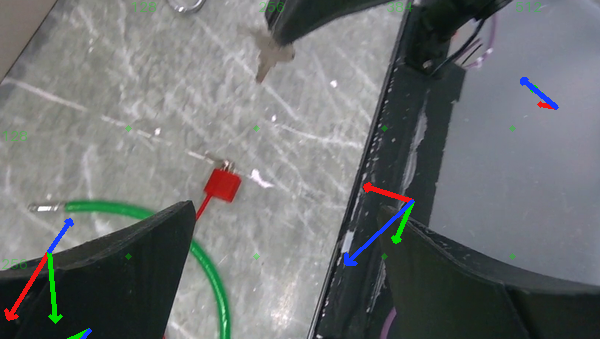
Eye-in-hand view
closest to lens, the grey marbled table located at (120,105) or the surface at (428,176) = grey marbled table located at (120,105)
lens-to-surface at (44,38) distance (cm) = 35.7
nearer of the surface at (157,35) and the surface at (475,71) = surface at (157,35)
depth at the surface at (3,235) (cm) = 31.2
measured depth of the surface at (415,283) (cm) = 10.1
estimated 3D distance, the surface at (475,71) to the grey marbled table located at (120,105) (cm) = 54.5
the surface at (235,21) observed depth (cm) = 43.2
